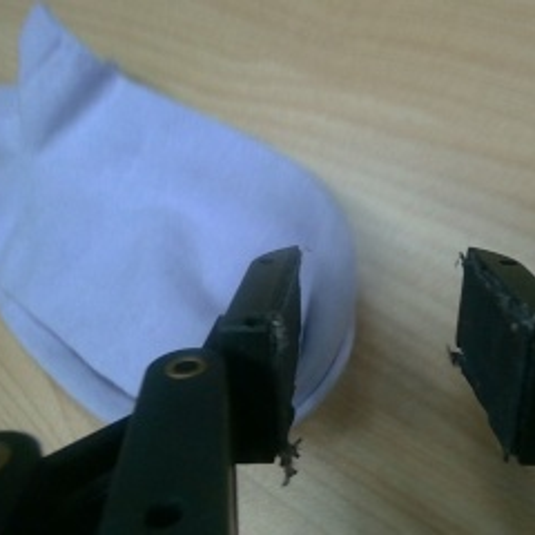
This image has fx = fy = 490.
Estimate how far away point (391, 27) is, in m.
0.173
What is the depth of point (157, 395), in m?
0.063
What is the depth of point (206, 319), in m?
0.122
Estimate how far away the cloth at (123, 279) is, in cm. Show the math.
Real size ≈ 9.3 cm
Endpoints: (58, 382), (222, 124)
Size in the image = sqrt((222 - 58)^2 + (382 - 124)^2) = 306 px
Distance from the camera = focal length * real size / size in the image = 490 * 9.3 / 306 = 14.9 cm
